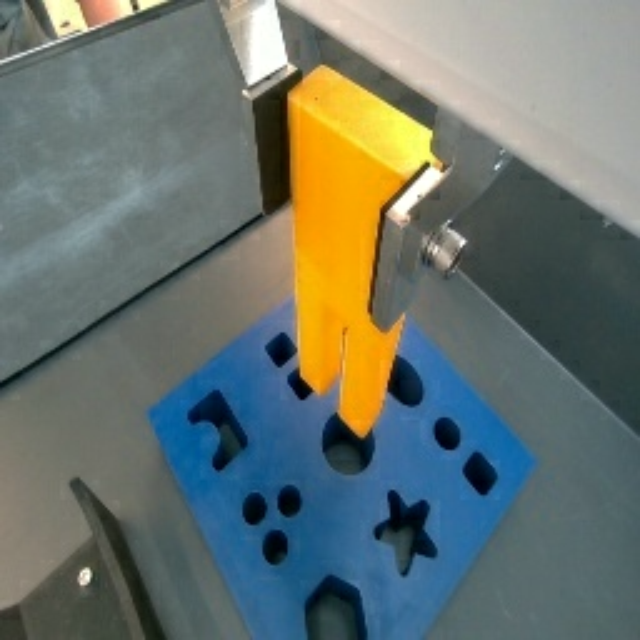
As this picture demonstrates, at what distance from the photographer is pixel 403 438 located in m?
0.317

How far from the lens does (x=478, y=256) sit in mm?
448

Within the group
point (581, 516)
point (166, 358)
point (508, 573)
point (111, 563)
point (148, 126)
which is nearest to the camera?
point (111, 563)

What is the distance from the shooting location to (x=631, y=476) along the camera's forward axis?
35.7 cm

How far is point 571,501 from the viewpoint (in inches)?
13.59

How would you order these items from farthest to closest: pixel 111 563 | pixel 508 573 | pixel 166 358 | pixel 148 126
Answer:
pixel 148 126
pixel 166 358
pixel 508 573
pixel 111 563

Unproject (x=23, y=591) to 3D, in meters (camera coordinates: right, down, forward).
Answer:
(-0.228, 0.161, 0.305)

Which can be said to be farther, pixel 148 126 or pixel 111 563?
pixel 148 126

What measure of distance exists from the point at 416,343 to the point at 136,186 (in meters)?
0.330

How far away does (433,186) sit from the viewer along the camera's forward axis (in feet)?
0.340

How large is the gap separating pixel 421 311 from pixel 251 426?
0.223 metres

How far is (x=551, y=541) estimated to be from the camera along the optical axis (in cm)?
33.0

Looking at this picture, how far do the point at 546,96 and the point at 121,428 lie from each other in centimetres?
39.0

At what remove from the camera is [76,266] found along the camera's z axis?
41.1 cm

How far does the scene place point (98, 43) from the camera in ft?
1.390

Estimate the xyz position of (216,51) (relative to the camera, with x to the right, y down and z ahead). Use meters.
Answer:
(-0.119, -0.249, 0.479)

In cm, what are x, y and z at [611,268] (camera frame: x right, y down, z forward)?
(27.3, -3.5, 35.3)

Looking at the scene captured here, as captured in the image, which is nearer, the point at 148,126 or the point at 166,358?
the point at 166,358

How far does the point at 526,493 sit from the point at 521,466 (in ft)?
0.183

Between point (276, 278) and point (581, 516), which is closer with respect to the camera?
point (581, 516)

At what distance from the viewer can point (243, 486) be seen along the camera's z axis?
29.7 cm

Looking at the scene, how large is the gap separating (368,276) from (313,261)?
0.029 meters

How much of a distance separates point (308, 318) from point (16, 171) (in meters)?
0.371
